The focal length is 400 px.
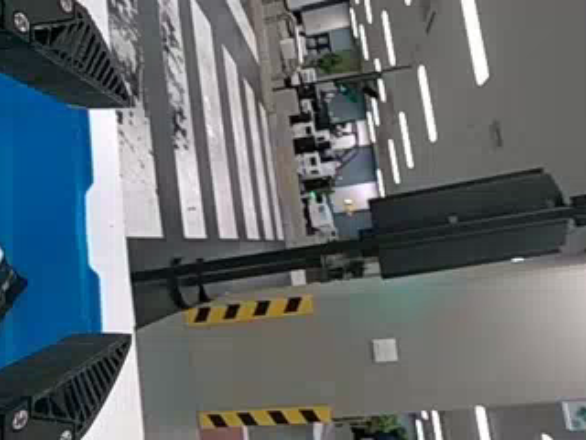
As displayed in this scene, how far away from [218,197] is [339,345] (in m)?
1.79

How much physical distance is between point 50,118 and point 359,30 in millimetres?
8752

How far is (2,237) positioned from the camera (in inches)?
13.59

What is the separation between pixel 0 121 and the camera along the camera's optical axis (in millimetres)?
358

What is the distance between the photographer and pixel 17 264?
0.35 m

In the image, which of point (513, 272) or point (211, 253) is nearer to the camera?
point (513, 272)

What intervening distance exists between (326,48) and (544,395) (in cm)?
760.6

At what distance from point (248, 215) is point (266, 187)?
1396 millimetres

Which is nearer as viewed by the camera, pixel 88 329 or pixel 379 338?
pixel 88 329

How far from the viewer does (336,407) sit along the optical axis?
2.29m

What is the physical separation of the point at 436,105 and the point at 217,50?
349.9cm

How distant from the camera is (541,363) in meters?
2.15

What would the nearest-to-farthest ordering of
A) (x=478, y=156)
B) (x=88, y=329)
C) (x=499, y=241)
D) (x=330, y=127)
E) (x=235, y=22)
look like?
1. (x=88, y=329)
2. (x=499, y=241)
3. (x=478, y=156)
4. (x=235, y=22)
5. (x=330, y=127)

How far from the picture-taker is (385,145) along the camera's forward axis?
7.96m

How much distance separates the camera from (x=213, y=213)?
330.2cm

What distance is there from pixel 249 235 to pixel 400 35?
17.360ft

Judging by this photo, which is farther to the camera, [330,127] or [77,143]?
[330,127]

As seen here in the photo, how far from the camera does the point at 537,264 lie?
2323 mm

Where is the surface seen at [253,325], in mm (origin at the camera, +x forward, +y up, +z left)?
(2374, -630, 238)

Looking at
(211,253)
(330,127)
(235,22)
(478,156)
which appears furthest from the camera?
(330,127)

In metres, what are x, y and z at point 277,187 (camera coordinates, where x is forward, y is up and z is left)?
(6.785, 0.547, 0.273)

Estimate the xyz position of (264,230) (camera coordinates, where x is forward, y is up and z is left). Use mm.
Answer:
(5207, -131, 377)

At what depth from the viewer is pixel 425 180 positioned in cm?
735.0
